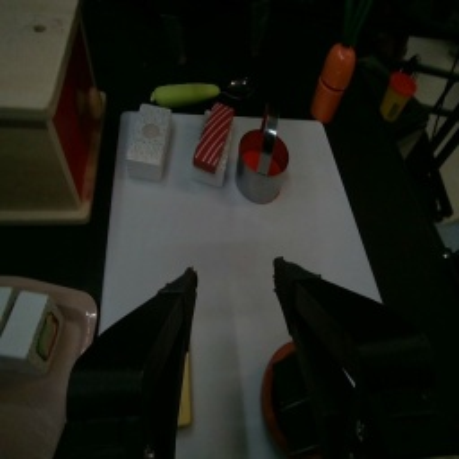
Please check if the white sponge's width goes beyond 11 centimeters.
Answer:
No.
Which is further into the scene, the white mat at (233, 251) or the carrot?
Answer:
The carrot.
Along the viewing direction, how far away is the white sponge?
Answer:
About 30.9 centimeters.
